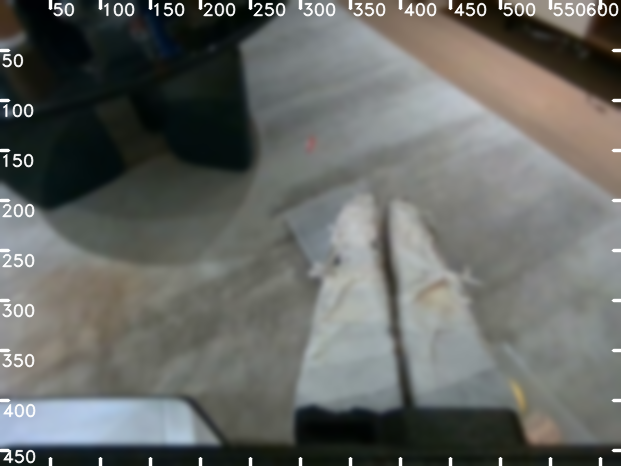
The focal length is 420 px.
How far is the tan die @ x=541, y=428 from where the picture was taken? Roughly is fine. 581 millimetres
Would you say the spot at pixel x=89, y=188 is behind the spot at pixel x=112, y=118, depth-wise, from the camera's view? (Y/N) N
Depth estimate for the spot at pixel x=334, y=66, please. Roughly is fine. 1442 millimetres
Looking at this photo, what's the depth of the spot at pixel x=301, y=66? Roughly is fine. 1466 millimetres
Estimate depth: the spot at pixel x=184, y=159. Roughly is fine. 1172 millimetres
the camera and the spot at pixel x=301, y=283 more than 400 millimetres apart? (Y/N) Y
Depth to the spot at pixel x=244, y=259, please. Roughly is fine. 930 millimetres
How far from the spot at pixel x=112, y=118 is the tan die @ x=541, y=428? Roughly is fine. 1396 millimetres
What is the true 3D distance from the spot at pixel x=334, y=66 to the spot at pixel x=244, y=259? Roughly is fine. 847 millimetres
